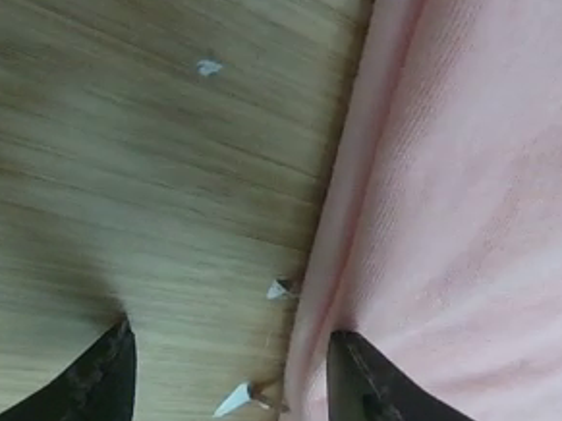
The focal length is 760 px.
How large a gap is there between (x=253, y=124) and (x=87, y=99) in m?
0.028

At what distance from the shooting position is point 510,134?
0.135 m

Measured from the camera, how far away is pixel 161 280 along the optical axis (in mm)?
140

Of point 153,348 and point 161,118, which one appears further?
point 153,348

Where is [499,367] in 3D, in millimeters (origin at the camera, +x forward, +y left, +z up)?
(195, -56, -41)

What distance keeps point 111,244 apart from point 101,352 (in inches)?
0.73

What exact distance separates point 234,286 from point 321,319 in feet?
0.061

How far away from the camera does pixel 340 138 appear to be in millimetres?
132

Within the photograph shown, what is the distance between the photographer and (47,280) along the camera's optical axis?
128mm

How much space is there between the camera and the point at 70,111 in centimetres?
10.6

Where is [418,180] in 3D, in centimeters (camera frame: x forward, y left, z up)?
(13.1, -2.3, 0.5)

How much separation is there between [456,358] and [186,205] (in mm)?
87

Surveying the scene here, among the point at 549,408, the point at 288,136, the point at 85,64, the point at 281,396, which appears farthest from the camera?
the point at 549,408

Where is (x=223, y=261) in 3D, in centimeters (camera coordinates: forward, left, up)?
(14.3, 1.1, -1.0)

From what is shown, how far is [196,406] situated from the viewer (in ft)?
0.586

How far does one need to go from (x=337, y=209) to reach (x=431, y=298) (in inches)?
1.38

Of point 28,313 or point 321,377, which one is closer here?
point 28,313

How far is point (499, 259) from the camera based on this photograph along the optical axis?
160mm

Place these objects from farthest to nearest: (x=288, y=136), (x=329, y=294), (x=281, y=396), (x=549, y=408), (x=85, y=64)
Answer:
(x=549, y=408) > (x=281, y=396) > (x=329, y=294) > (x=288, y=136) > (x=85, y=64)

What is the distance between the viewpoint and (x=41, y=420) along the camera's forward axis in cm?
9.2

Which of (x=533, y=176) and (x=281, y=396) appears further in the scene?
(x=281, y=396)

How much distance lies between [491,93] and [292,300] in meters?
0.062

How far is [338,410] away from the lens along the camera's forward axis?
12.1cm
